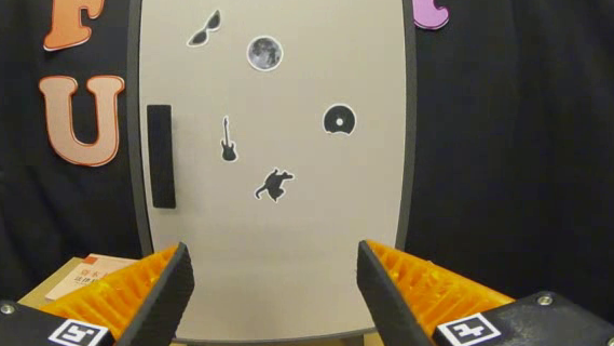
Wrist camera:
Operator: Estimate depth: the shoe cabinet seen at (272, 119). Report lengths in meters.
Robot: 0.434 meters
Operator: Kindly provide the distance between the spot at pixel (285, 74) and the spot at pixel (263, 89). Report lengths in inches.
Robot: 1.4 inches
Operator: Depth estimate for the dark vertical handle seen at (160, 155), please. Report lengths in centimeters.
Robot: 41.3 centimeters
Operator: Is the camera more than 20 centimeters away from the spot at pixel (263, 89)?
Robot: Yes
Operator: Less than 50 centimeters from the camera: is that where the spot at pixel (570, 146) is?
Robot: No
